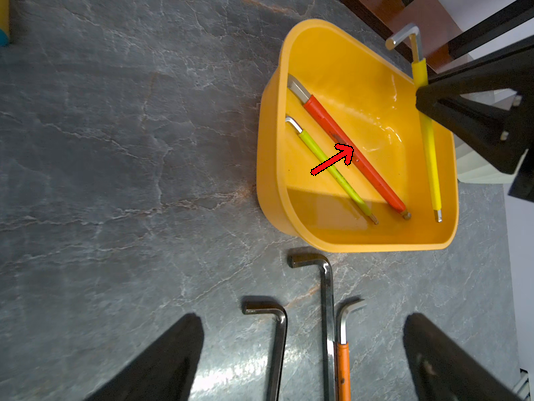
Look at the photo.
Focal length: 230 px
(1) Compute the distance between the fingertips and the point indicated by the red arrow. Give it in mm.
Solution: about 191 mm
